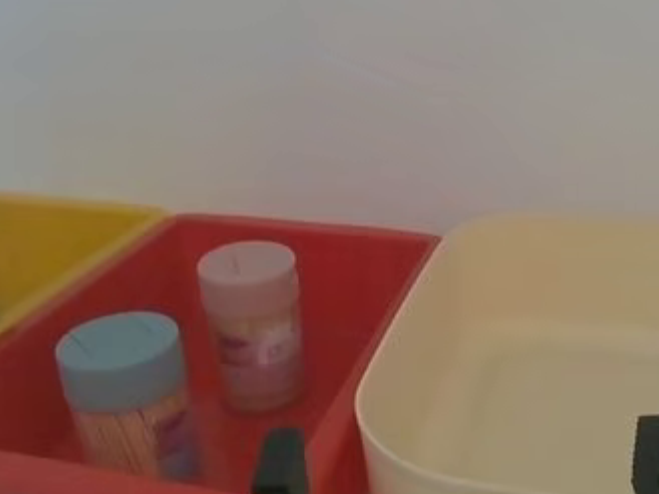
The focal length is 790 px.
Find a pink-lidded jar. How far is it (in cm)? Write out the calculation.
Location: (247, 279)
Edge pixels: (243, 243), (268, 409)
Size in the image = sqrt((268 - 243)^2 + (409 - 243)^2) = 168 px
Real size: about 8.8 cm
Distance = focal length * real size / size in the image = 790 * 8.8 / 168 = 41.4 cm
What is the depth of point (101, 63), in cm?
55.1
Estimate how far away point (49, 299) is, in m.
0.382
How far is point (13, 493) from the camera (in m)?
0.275
